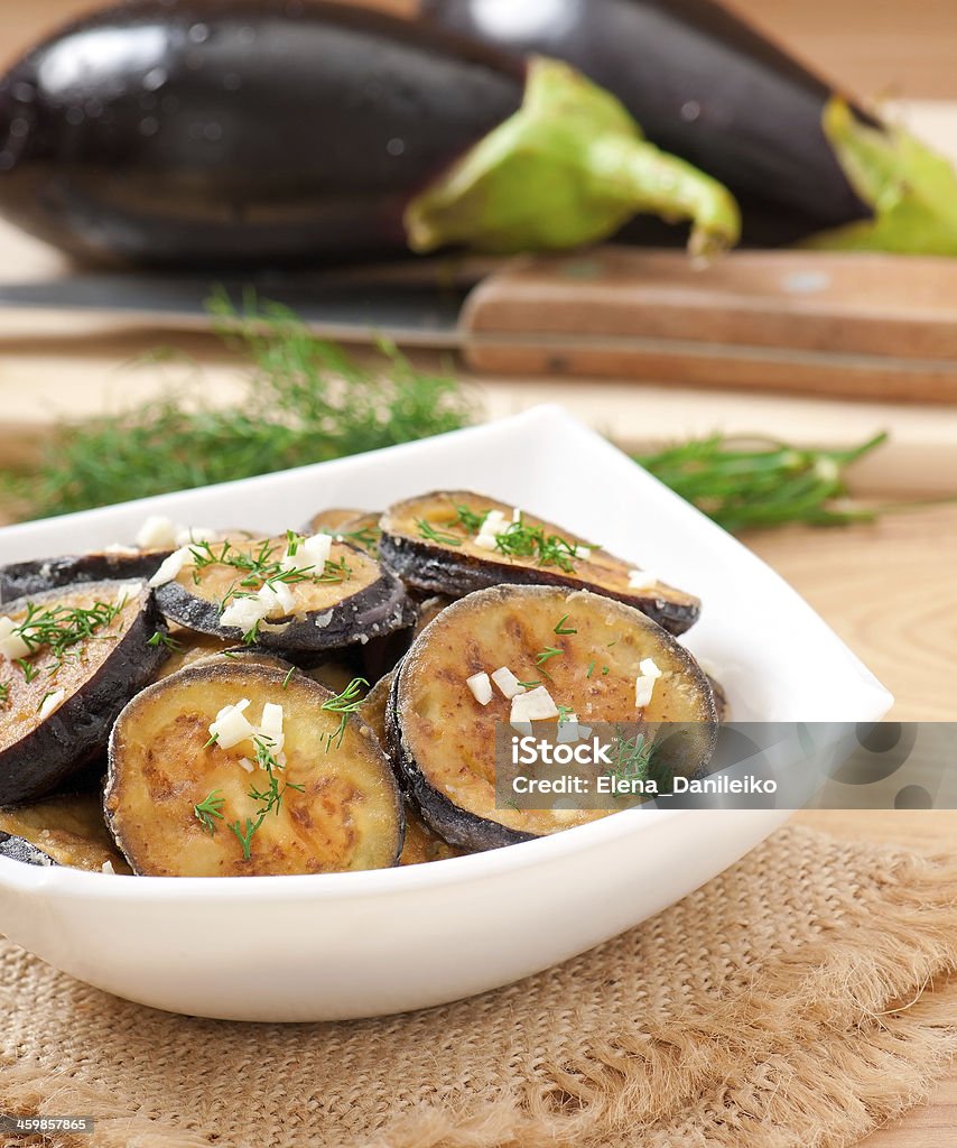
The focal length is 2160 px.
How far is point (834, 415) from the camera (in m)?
0.577
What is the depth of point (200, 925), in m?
0.346
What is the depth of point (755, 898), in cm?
40.0
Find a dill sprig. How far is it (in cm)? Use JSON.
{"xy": [762, 480], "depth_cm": 52.5}
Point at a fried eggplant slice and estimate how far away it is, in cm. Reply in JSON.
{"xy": [569, 677], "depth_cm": 37.7}
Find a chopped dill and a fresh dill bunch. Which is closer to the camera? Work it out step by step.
Chopped dill: pixel (344, 710), depth ~ 36.4 cm
Fresh dill bunch: pixel (249, 429), depth ~ 52.5 cm
Comparison: 36.4 < 52.5
Closer: chopped dill
